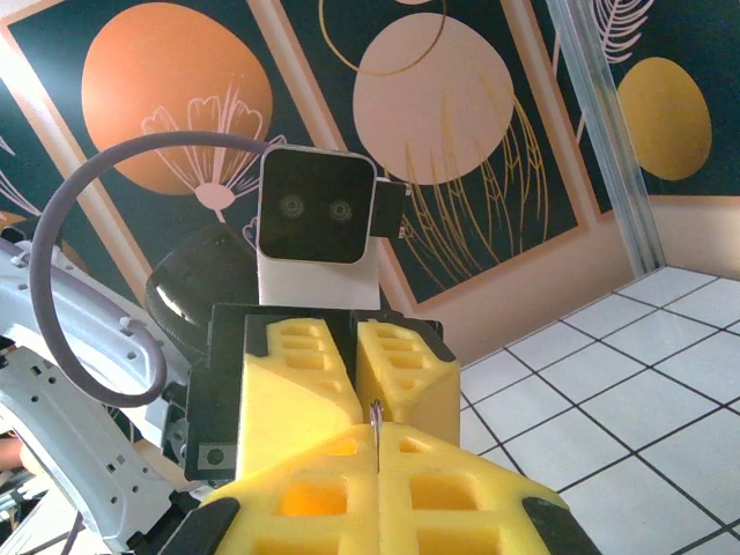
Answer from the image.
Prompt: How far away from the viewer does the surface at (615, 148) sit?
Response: roughly 0.731 meters

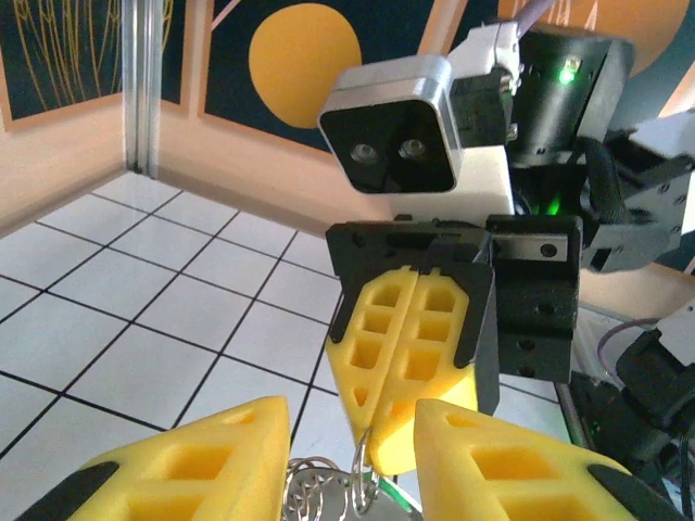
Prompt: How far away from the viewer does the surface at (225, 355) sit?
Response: roughly 0.449 meters

